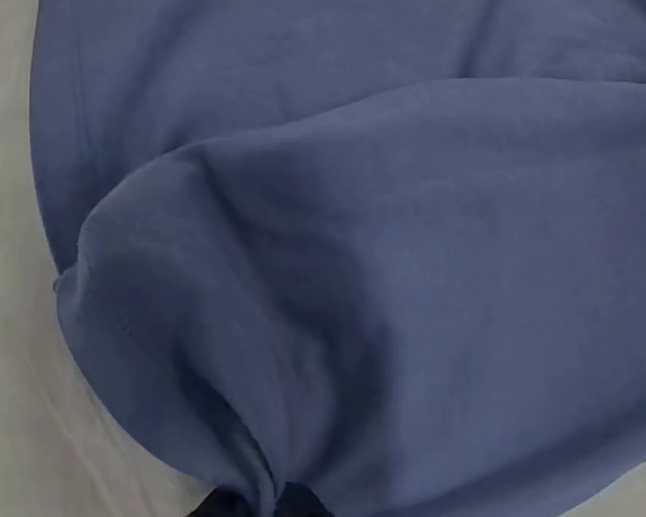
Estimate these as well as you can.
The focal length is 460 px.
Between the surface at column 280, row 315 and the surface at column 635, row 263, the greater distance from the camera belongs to the surface at column 635, row 263.
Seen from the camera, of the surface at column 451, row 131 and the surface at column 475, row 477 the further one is the surface at column 451, row 131.
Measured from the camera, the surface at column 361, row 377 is 122 mm away.
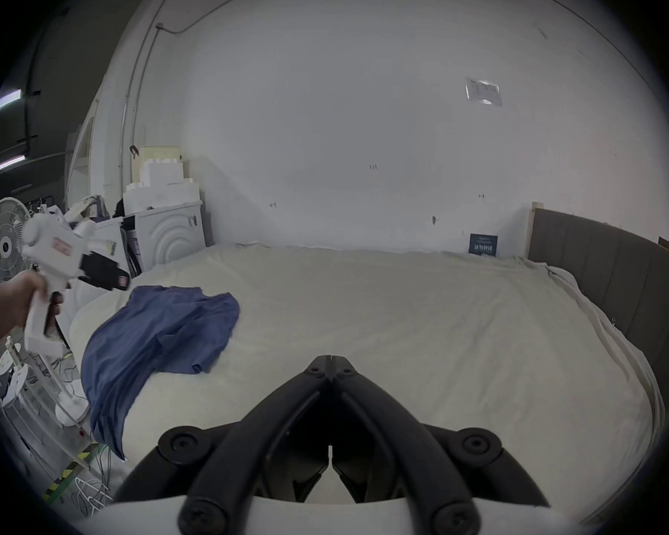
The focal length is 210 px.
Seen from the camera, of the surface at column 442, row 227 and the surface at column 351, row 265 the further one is the surface at column 442, row 227.
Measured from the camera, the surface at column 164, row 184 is 1032 mm away.
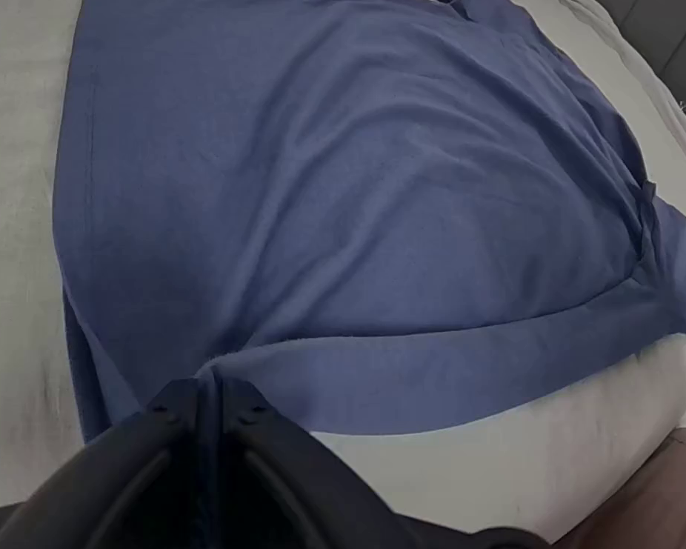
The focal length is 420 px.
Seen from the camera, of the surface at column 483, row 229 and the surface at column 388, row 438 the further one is the surface at column 483, row 229.
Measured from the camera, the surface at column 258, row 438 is 81 mm away.
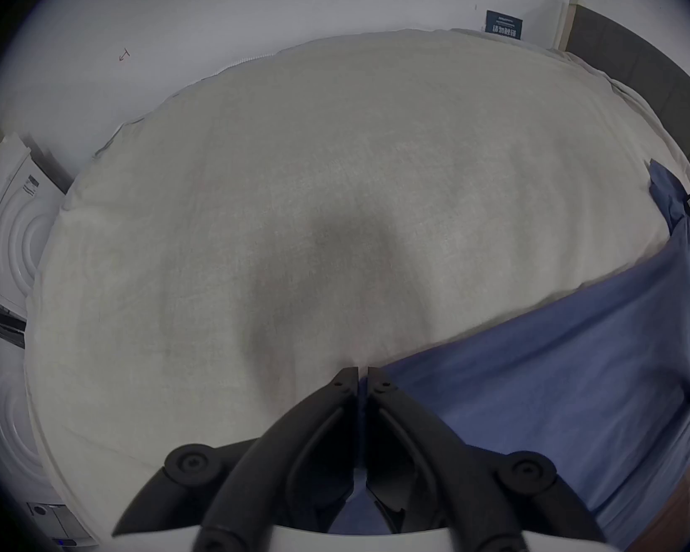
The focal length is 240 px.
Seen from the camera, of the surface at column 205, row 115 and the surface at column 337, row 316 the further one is the surface at column 205, row 115.
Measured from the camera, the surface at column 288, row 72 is 292 mm away.
